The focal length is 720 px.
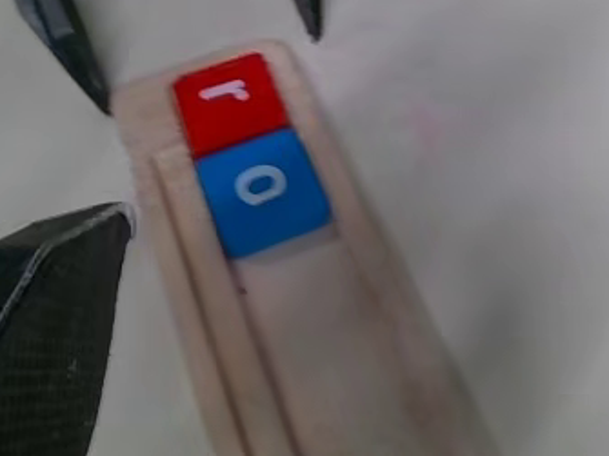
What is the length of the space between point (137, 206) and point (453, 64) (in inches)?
4.58

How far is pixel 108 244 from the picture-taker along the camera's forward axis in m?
0.096

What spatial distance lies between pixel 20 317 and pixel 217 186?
0.154 meters

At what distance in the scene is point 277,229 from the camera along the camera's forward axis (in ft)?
0.700

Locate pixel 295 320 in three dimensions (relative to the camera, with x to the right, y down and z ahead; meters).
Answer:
(-0.002, 0.026, 0.204)

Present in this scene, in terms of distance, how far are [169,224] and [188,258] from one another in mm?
14

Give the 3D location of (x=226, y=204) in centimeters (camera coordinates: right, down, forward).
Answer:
(-2.4, -0.7, 21.8)

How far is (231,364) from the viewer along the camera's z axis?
0.201m

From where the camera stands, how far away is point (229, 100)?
23.7cm

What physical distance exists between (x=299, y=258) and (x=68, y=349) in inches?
5.34

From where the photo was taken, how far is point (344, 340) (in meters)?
0.201

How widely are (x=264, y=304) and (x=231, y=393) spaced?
2.6 cm

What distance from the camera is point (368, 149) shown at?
0.231 metres

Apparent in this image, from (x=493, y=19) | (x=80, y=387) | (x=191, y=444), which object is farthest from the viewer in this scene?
(x=493, y=19)

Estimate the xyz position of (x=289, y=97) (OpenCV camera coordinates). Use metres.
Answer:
(-0.005, -0.045, 0.243)

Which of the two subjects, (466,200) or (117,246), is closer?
(117,246)

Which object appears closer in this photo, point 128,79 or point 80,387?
point 80,387

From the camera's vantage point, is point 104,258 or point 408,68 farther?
point 408,68

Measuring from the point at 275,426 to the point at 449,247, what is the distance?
7.1 cm

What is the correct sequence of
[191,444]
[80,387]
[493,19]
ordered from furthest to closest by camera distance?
1. [493,19]
2. [191,444]
3. [80,387]

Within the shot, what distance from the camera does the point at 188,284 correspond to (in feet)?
0.698

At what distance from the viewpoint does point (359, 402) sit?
0.633ft

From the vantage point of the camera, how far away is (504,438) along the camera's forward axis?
0.184 m
